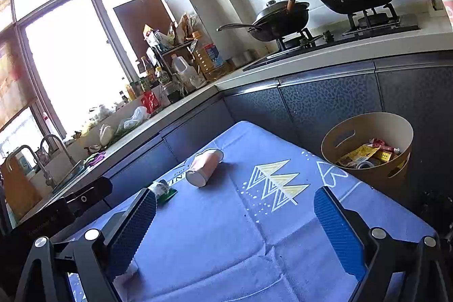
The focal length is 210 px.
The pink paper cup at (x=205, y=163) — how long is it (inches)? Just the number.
3.9
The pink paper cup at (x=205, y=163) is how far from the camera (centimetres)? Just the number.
45.8
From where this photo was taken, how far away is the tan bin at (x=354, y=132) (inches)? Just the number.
18.8
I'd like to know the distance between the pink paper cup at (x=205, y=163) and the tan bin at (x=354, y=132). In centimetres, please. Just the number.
38.0
